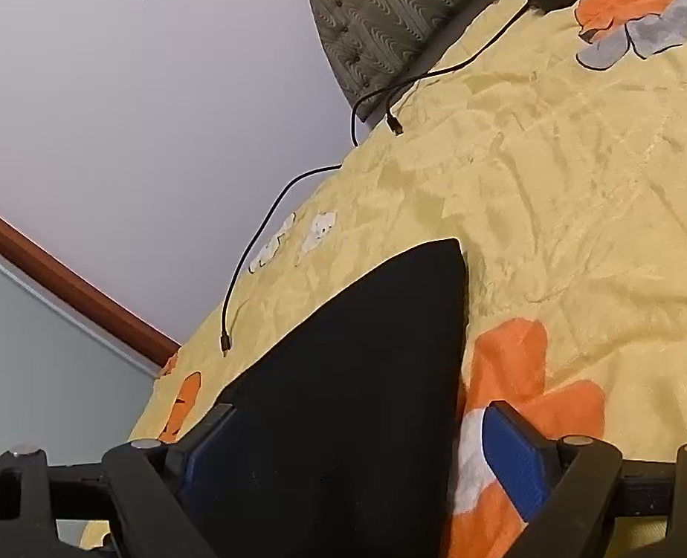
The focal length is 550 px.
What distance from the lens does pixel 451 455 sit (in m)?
0.16

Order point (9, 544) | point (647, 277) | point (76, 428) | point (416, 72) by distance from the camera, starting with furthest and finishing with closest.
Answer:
1. point (76, 428)
2. point (416, 72)
3. point (647, 277)
4. point (9, 544)

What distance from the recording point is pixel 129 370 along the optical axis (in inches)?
51.40

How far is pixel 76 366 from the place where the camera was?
120.4 centimetres

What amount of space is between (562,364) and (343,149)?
3.156 feet

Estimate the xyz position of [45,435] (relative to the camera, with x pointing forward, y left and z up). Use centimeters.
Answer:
(103.5, 63.9, -33.3)

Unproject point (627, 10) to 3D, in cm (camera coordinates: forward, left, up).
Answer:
(23.8, -14.7, 14.1)

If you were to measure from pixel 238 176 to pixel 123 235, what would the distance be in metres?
0.33

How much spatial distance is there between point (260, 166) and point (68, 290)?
1.958 feet

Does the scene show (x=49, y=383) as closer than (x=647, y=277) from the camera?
No

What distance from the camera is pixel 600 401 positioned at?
132 millimetres

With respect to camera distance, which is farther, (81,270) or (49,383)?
(81,270)

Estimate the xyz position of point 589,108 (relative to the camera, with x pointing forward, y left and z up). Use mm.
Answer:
(225, -110, 77)

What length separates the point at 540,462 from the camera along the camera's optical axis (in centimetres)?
9.7

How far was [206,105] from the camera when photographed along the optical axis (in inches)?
41.30

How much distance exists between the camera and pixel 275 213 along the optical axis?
1.17m

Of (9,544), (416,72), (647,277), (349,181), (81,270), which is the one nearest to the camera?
(9,544)

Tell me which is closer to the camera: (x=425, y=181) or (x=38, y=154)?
(x=425, y=181)

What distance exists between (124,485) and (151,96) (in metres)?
1.11

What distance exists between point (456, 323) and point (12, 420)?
3.683 ft

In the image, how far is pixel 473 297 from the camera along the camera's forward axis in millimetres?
215

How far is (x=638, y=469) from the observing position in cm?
8.3
